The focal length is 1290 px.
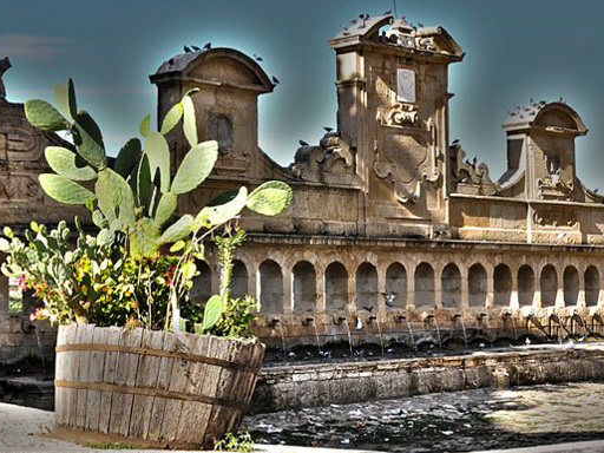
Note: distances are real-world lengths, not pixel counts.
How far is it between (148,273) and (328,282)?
13.6 meters

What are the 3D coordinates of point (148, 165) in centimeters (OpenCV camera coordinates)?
(-137, -54, 1141)

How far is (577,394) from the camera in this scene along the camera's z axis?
22826 mm

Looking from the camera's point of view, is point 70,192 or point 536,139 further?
point 536,139

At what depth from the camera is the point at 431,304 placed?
84.2 feet

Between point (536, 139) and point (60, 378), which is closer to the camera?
point (60, 378)

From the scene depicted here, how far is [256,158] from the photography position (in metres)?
22.7

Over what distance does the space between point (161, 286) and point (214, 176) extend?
36.6ft

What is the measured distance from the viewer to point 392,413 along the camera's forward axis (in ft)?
64.9

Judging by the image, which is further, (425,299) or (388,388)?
(425,299)

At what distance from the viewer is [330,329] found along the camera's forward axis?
23.6 meters

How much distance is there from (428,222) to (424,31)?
3808 millimetres

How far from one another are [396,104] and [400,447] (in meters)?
10.1

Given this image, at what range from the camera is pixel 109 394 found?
32.2ft

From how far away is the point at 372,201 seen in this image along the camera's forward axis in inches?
971

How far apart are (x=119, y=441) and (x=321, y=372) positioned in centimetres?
1058

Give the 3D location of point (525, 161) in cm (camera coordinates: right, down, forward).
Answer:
(490, -144, 2857)

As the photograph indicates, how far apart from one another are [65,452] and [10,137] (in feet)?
35.3

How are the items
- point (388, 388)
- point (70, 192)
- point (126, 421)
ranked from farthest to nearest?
1. point (388, 388)
2. point (70, 192)
3. point (126, 421)

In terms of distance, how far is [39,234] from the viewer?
1103 centimetres

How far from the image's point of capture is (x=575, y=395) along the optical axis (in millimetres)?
22650

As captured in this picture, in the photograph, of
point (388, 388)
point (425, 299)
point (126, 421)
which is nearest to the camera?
point (126, 421)

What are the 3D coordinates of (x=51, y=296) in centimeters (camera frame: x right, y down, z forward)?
(-209, 59, 1068)
